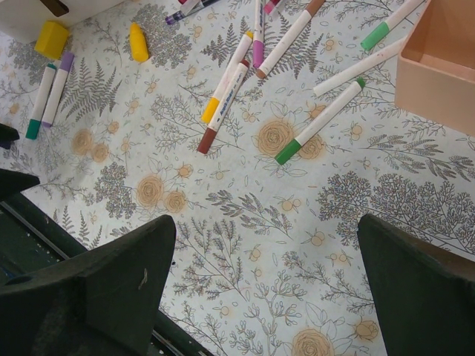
In this image, the yellow bottle seen at (136, 37) sits on the gripper's left.
The approach-axis offset between the TCP and the yellow bottle seen at (136, 37) is 35.2 cm.
